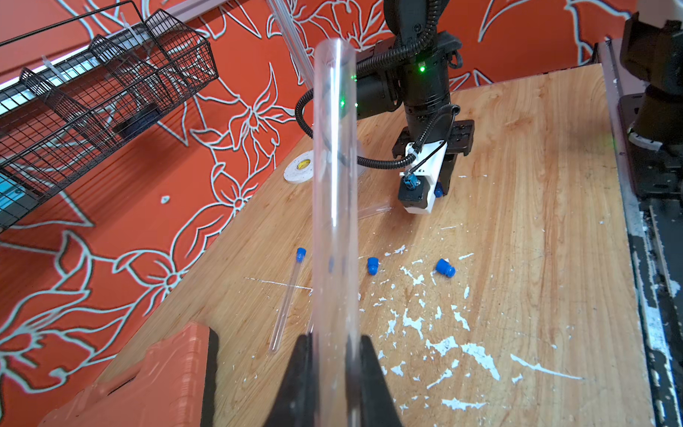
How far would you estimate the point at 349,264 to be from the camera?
0.07 meters

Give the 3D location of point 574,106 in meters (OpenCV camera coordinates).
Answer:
(0.383, -0.165, 0.409)

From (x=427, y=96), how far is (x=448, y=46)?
0.05 m

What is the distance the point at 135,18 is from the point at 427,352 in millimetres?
734

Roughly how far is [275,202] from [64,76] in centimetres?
40.6

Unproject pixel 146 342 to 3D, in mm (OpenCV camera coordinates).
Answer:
(-369, 228, 480)

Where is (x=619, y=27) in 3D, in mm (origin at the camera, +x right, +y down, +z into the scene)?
(530, -334, 470)

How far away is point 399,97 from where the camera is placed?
1.017 ft

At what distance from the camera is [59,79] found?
399 mm

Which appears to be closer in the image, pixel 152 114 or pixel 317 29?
pixel 152 114

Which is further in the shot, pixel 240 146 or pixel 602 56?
pixel 240 146

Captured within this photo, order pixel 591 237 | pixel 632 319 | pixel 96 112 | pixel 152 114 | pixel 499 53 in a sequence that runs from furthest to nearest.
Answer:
pixel 499 53, pixel 96 112, pixel 152 114, pixel 591 237, pixel 632 319

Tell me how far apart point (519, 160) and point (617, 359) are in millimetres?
262

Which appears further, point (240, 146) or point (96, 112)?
point (240, 146)

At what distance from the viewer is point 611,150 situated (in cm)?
33.3

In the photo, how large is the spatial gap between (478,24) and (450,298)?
0.59 meters

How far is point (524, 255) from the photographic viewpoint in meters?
0.29

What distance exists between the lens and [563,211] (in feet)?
1.01

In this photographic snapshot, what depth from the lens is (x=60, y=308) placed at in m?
0.45

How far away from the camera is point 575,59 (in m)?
0.53

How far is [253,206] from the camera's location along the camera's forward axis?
649 millimetres

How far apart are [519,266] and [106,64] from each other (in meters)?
0.71

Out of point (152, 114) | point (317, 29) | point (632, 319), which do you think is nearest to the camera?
point (632, 319)
